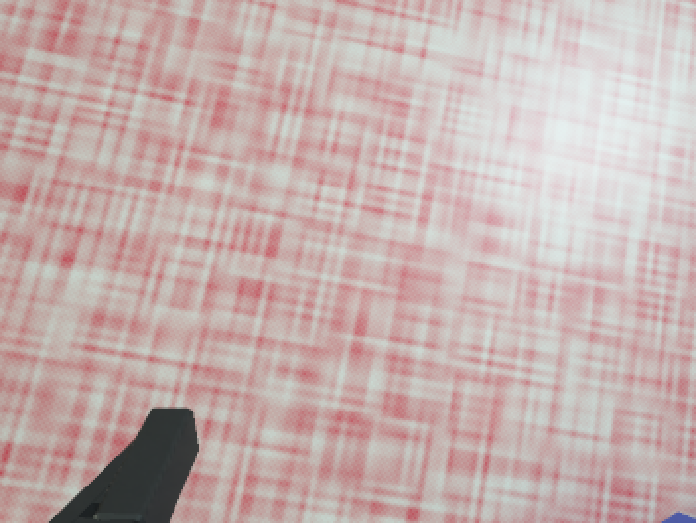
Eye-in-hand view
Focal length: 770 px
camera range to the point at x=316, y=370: 23.0 cm
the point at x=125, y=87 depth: 24.1 cm
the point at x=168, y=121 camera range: 24.0 cm
